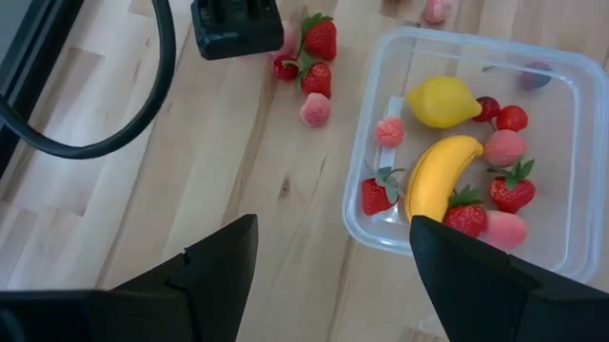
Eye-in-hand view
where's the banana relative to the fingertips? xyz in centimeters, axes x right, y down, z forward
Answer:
10.1, -2.8, 14.1
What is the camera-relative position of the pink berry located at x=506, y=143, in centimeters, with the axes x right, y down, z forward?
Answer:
16.7, -2.5, 25.6
